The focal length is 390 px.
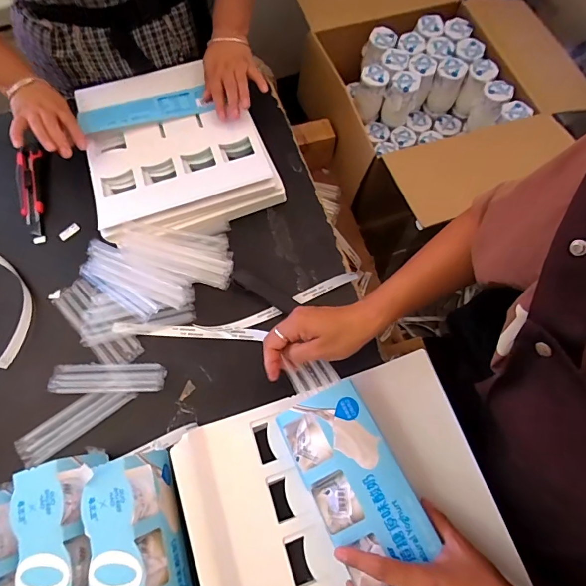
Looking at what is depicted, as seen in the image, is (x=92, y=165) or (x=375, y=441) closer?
(x=375, y=441)

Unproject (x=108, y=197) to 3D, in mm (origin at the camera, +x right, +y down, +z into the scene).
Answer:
(-286, -148, 608)

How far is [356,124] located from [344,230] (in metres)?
0.189

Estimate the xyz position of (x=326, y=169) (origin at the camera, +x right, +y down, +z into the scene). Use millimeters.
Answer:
(71, -260, 829)

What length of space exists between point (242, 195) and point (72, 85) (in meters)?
0.397

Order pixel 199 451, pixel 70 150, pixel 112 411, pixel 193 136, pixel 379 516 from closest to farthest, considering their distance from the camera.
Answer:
pixel 379 516 < pixel 199 451 < pixel 112 411 < pixel 70 150 < pixel 193 136

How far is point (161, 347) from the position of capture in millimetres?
548

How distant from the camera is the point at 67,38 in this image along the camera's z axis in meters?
0.620

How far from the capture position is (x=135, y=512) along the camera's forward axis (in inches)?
15.51

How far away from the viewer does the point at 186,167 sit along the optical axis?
644mm

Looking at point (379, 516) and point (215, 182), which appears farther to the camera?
point (215, 182)

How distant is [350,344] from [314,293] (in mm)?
165

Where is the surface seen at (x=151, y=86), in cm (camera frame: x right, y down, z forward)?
(-25.4, -37.3, 70.7)

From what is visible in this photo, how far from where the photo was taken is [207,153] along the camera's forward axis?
2.103ft

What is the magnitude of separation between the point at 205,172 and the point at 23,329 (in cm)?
34.7

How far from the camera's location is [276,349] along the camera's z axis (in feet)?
1.408

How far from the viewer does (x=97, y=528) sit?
38.7 centimetres

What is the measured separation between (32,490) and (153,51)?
2.187 ft

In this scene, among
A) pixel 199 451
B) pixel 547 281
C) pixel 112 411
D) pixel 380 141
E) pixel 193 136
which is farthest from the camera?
pixel 380 141

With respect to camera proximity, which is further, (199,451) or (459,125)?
(459,125)

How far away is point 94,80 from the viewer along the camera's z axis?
0.685m

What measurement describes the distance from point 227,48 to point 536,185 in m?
0.532

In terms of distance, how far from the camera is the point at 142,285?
21.42 inches
